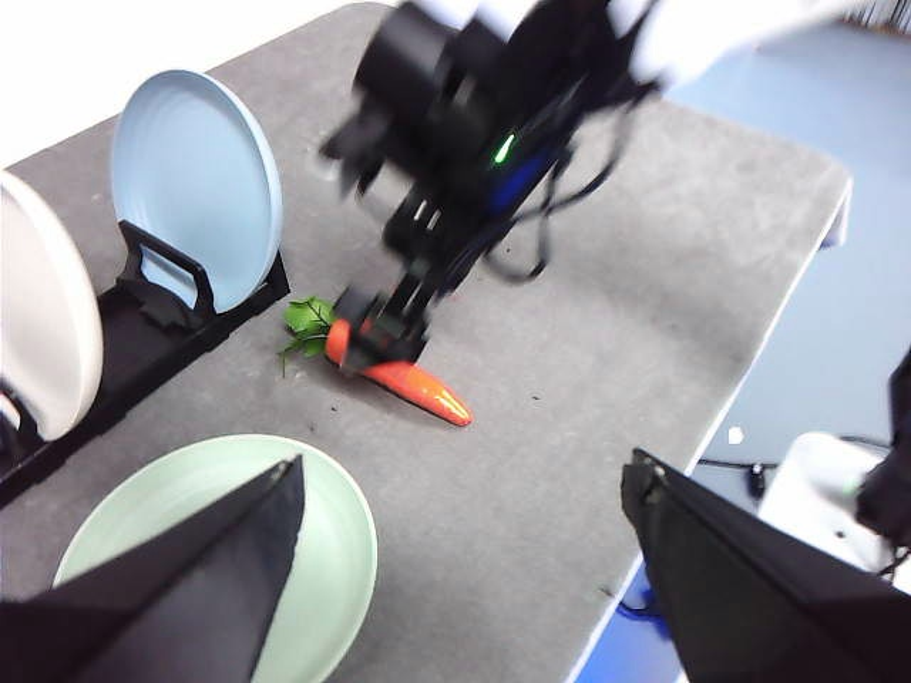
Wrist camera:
- The small orange-red tapered plastic carrot near column 403, row 377 left or right of gripper?
1) right 2) left
- 2
- As pictured, are the gripper fingers to the right or the left of the green plate near column 323, row 604?
1) left 2) right
- 2
- The small orange-red tapered plastic carrot near column 403, row 377 won't move. To reach it, does the green plate near column 323, row 604 go up or down in the image?
1) down 2) up
- 2
